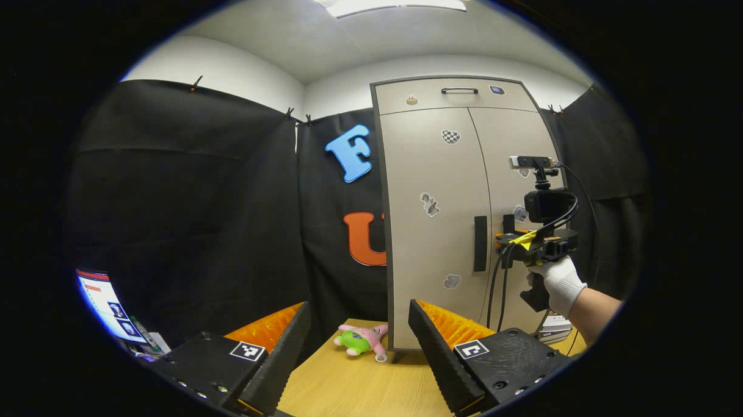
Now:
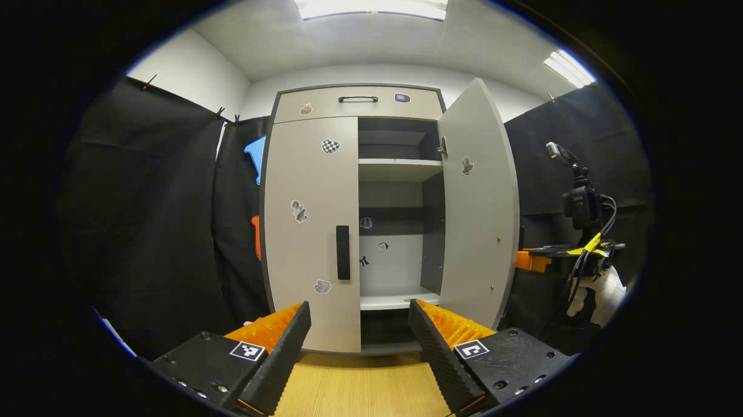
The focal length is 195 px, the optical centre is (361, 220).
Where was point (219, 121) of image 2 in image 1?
[290, 122]
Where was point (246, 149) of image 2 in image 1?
[328, 147]
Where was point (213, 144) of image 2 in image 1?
[290, 144]
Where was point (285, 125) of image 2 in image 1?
[394, 116]
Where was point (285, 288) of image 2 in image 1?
[407, 285]
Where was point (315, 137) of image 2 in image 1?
[432, 128]
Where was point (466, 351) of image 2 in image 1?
on the gripper
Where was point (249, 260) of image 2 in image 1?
[341, 260]
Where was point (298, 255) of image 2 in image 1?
[431, 251]
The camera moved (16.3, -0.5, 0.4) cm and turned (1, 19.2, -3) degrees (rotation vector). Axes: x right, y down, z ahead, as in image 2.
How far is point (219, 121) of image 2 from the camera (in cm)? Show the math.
Match in image 1: (290, 122)
Lens distortion: too large to triangulate
Estimated depth ≈ 75.4 cm
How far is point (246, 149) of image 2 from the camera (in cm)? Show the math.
Match in image 1: (328, 147)
Lens distortion: too large to triangulate
Estimated depth ≈ 89.9 cm
